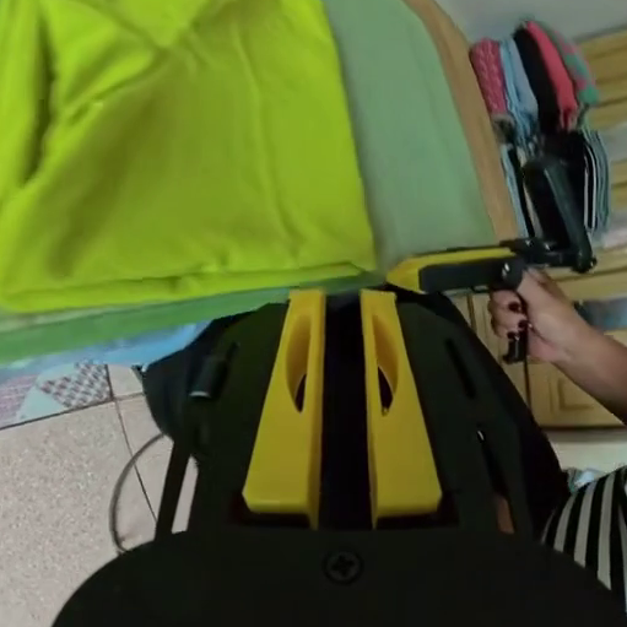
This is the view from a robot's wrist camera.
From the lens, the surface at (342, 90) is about 33.2 cm away.
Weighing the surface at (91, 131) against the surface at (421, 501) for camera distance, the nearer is the surface at (421, 501).
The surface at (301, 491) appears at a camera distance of 6.4 cm.
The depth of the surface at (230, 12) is 22.5 cm.
